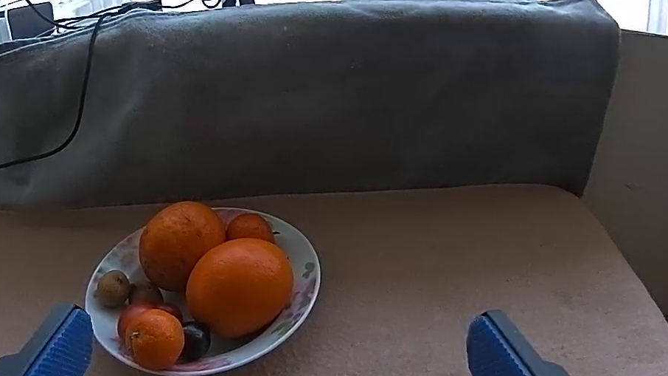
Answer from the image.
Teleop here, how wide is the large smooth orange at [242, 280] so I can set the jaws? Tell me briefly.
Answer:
I'd put it at 0.062 m.
